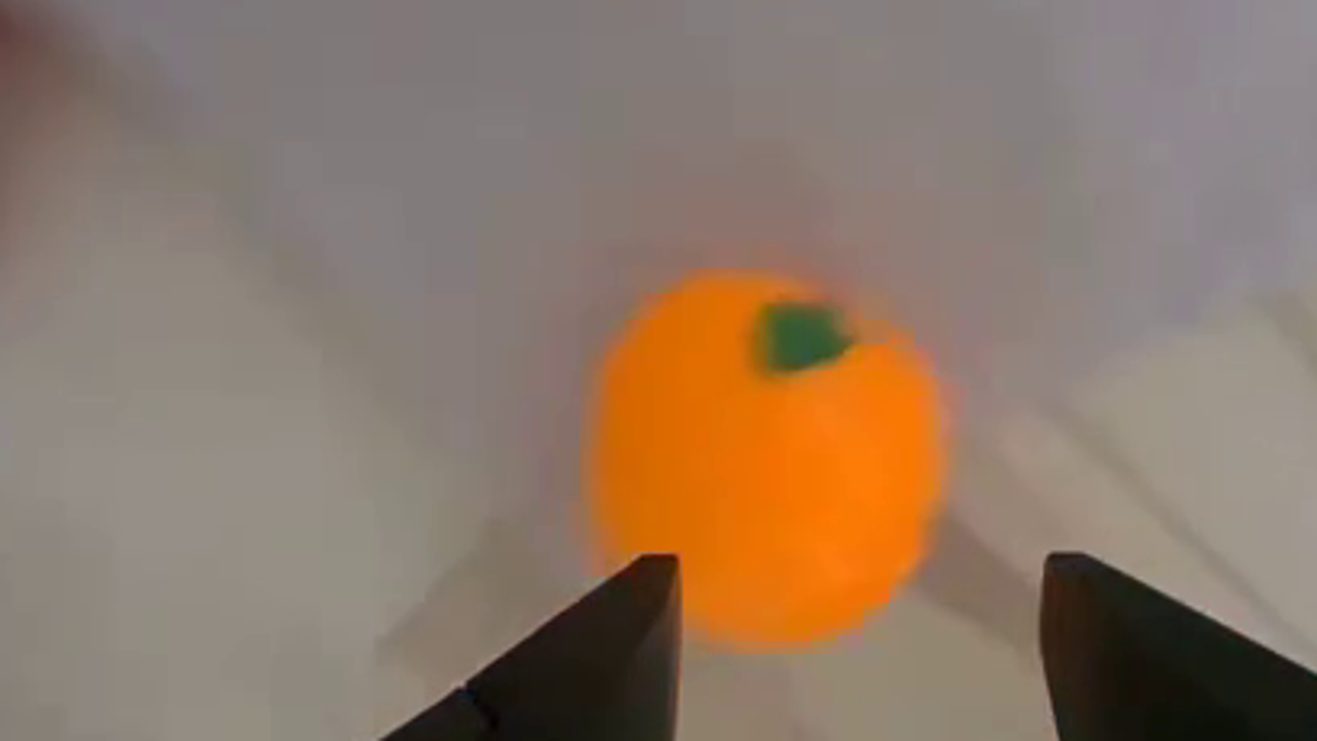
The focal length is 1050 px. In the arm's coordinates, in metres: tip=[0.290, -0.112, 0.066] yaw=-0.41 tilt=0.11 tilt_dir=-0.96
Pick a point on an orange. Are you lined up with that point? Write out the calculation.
Orange: at (767, 410)
Where the gripper would land: (832, 452)
Error right in the image ≈ -0.007 m
Error up in the image ≈ 0.004 m
Image right, in the arm's axes = (cos(yaw), sin(yaw)) = (cos(-0.41), sin(-0.41)) = (0.917, -0.399)
Image up, in the arm's axes = (-sin(yaw), cos(yaw)) = (0.399, 0.917)
Move = error right × image right + error up × image up = -0.007 × (0.917, -0.399) + 0.004 × (0.399, 0.917) = (-0.005, 0.006) m
New position = tip + move = (0.290, -0.112) + (-0.005, 0.006) = (0.285, -0.106) m
Length of the move = √((-0.005)² + 0.006²) = 0.008 m
Lined up (within 0.02 m)? 0.008 < 0.02, so yes
